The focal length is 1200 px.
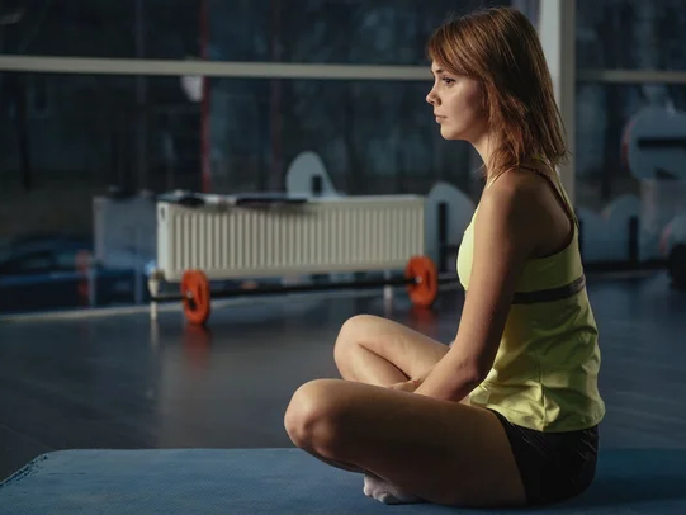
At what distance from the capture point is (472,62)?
2117mm

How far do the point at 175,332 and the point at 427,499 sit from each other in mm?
3434

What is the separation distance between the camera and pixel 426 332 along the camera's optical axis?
215 inches

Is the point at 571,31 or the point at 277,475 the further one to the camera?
the point at 571,31

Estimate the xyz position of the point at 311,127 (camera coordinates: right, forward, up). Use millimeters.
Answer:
(-177, 6728, 727)

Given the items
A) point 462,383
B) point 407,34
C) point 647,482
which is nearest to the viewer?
point 462,383

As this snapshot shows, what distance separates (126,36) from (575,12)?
273cm

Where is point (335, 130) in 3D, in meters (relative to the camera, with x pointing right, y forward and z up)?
(-0.04, 6.81, 0.72)

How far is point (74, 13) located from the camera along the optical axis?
5960 millimetres

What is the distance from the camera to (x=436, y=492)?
2233mm

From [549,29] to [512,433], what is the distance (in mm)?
5233

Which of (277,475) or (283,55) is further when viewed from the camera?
(283,55)

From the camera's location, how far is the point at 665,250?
786 cm

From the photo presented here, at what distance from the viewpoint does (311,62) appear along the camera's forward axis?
6650mm

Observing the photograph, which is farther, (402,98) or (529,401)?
(402,98)

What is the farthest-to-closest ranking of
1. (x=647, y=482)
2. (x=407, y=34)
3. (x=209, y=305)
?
(x=407, y=34), (x=209, y=305), (x=647, y=482)

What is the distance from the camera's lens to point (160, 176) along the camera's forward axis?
6.27 m

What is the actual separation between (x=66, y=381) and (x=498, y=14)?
277 centimetres

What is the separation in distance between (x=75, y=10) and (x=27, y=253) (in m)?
1.22

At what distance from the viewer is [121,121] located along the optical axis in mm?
6095

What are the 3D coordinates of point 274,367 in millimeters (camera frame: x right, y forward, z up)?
(-266, 4666, -426)

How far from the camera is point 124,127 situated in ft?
20.0

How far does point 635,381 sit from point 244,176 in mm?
2882
